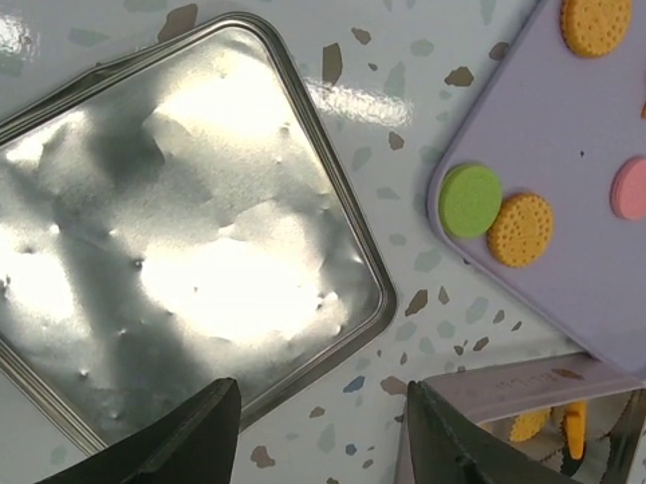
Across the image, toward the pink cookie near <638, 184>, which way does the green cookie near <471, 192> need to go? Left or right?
right

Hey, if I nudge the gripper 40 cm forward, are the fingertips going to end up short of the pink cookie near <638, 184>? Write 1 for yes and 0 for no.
0

